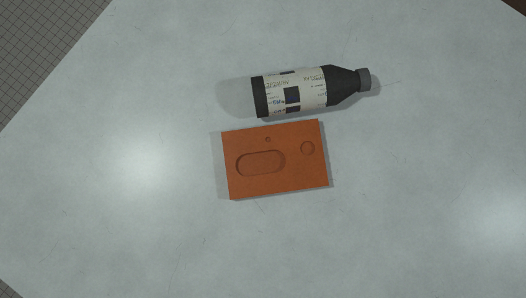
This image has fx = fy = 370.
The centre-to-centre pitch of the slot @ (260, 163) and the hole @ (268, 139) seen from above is 3.2 centimetres.
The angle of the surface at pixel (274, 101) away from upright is 57°.
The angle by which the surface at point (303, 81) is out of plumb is 81°.
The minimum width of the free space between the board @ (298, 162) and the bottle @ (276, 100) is 1.1 centimetres.
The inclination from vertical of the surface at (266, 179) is 90°.
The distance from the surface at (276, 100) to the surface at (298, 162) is 8.4 centimetres.
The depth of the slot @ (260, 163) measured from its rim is 0.7 centimetres.
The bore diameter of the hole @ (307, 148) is 1.9 centimetres.
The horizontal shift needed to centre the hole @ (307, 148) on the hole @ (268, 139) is 5.2 centimetres.
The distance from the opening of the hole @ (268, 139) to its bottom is 0.3 centimetres.
